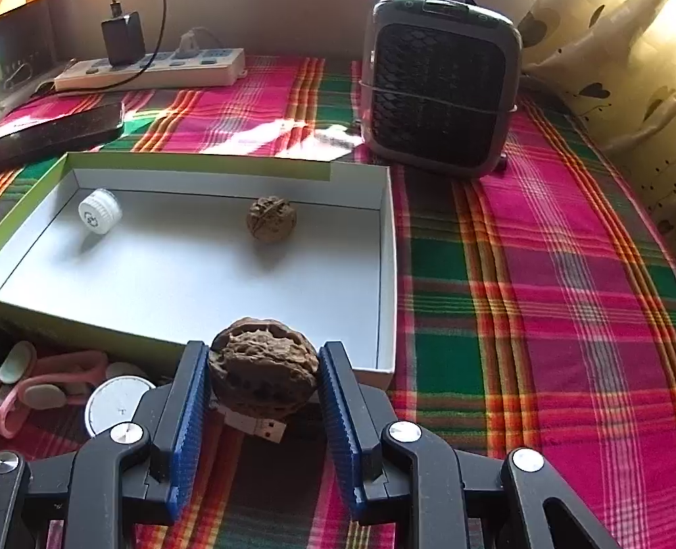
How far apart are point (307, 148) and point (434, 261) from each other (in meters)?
0.151

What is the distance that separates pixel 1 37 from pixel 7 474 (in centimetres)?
67.1

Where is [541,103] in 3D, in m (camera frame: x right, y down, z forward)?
(0.280, -0.216, 0.475)

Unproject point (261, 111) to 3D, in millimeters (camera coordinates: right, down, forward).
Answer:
(-71, -161, 383)

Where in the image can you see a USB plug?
(267, 428)

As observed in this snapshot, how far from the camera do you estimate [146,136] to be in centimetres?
34.4

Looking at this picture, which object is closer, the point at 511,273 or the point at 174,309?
the point at 174,309

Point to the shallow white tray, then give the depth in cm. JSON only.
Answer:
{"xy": [195, 295], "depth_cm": 22.1}

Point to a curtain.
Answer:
[669, 32]

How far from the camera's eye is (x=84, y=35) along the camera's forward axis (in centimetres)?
52.2

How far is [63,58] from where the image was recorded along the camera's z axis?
54.5 cm

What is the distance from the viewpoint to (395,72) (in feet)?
0.889

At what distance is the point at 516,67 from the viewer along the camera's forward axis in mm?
247

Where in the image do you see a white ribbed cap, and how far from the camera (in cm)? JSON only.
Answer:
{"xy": [99, 212], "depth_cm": 23.1}

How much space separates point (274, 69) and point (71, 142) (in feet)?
0.871

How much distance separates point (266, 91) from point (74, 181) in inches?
9.31

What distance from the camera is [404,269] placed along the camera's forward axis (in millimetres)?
250

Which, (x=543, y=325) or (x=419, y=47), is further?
(x=419, y=47)

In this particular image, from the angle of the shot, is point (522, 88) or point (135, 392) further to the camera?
point (522, 88)

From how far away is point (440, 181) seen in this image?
31.4 cm

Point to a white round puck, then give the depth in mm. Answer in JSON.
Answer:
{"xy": [117, 404], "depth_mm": 143}

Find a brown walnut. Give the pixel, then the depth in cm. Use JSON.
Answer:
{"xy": [263, 380], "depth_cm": 10.6}

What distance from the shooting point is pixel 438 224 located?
28.0 cm
